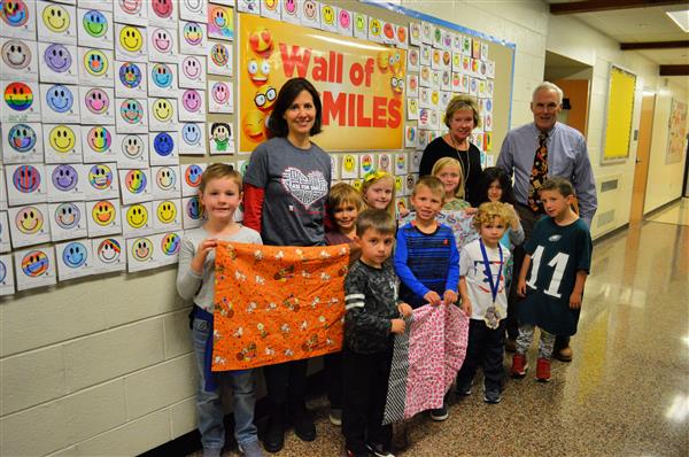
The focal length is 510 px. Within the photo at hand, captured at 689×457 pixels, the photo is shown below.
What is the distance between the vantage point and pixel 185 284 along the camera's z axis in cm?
203

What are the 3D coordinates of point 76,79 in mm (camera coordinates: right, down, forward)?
(-910, -505, 1731)

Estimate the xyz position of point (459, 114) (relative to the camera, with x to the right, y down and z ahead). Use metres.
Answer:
(0.69, -0.69, 3.07)

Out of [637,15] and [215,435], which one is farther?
[637,15]

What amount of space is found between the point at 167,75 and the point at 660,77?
33.7 ft

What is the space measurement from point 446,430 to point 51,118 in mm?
2164

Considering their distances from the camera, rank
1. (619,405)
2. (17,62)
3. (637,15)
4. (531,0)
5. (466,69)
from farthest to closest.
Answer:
(637,15), (531,0), (466,69), (619,405), (17,62)

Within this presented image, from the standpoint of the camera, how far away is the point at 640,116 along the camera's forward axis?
8633 millimetres

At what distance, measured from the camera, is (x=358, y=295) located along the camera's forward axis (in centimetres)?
205

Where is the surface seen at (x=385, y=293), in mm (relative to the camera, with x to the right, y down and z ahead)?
(169, 268, 2111)

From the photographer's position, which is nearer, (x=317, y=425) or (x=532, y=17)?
(x=317, y=425)

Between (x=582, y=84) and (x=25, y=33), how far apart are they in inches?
257

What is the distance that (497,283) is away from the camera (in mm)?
2627

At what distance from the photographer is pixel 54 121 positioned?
5.56 feet

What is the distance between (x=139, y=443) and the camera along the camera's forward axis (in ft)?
6.87

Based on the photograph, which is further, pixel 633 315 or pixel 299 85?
pixel 633 315

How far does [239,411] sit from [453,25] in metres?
2.85

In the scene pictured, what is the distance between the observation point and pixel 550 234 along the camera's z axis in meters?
2.93

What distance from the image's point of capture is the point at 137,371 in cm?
205

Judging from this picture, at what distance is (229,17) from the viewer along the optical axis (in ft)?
7.11

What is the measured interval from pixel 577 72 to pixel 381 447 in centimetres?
597

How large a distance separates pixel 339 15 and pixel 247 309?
1.62m

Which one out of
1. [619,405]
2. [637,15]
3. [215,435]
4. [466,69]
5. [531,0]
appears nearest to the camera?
[215,435]
